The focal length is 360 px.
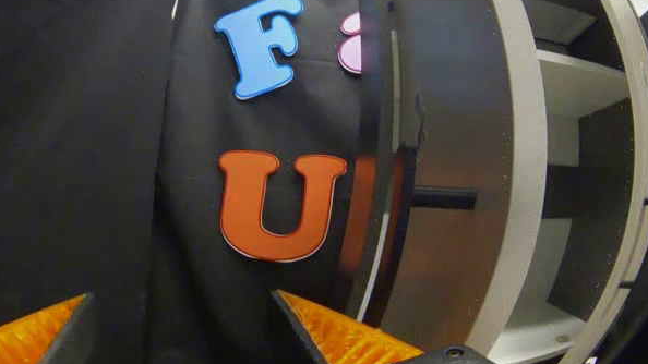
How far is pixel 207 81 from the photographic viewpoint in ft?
2.984

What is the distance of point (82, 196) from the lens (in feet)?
1.948

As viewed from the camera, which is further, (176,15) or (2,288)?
(176,15)

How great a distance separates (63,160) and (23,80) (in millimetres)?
206

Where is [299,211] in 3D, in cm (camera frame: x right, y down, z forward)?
(-6.0, 8.6, 89.1)

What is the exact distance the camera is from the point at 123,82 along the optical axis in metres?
0.682

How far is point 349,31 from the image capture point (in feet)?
2.925

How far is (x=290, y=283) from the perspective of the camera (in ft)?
2.833

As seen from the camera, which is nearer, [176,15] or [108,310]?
[108,310]

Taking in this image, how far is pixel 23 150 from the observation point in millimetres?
446

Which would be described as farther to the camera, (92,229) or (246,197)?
(246,197)

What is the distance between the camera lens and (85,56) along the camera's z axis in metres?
0.555

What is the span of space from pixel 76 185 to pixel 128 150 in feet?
0.581

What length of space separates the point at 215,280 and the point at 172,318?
194 millimetres

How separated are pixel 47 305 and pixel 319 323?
0.702 metres

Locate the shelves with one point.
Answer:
[580,81]

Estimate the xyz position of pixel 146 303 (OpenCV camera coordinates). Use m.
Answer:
(-0.451, 0.399, 0.821)

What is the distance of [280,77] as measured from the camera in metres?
0.917
